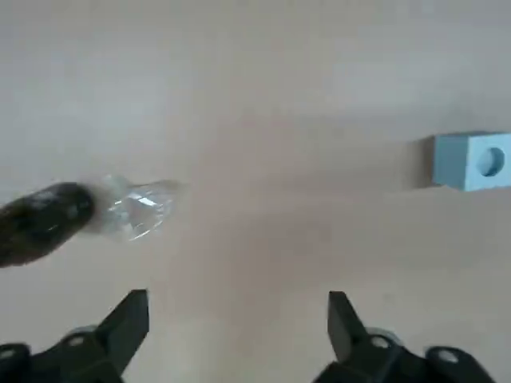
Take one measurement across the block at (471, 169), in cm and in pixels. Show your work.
True size ≈ 9.7 cm
Edges: (471, 132), (471, 190)
Size in pixels = 190 - 132 = 58 px
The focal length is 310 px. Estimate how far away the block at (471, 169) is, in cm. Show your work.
Depth = focal length × true size / size in pixels = 310 × 9.7 / 58 = 51.8 cm
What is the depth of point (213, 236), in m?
0.58
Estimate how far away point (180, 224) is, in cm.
56.9
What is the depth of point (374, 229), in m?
0.61
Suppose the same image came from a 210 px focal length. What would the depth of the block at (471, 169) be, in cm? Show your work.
Depth = focal length × true size / size in pixels = 210 × 9.7 / 58 = 35.1 cm
